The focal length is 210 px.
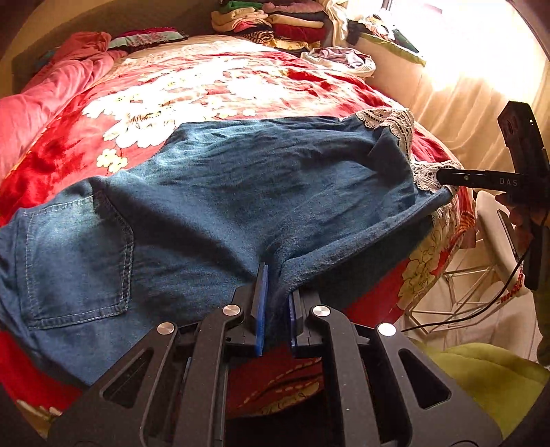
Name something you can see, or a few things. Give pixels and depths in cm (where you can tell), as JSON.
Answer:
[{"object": "pink duvet", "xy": [51, 89]}, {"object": "wire rack", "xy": [461, 289]}, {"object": "red flowered bedspread", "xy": [213, 89], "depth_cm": 29.3}]

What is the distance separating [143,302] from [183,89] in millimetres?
341

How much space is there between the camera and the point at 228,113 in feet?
0.83

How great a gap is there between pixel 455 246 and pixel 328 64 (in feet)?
4.90

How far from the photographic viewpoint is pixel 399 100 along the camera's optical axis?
4.076 feet

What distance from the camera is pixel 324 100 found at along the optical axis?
0.32 metres

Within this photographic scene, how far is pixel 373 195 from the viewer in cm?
18.0

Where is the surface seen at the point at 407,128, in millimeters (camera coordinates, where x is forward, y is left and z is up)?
(207, -165, 113)

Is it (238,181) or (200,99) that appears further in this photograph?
(200,99)

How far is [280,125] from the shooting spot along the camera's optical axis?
0.746 feet

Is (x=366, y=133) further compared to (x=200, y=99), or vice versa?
(x=200, y=99)

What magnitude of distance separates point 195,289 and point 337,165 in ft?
0.53

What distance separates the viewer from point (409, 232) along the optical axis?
0.533 feet

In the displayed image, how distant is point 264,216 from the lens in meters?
0.15

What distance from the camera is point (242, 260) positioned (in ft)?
0.43

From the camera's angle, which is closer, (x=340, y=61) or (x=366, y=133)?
(x=366, y=133)

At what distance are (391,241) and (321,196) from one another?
0.225ft

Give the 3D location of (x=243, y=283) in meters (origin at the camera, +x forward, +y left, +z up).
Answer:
(0.126, 0.019, -0.040)
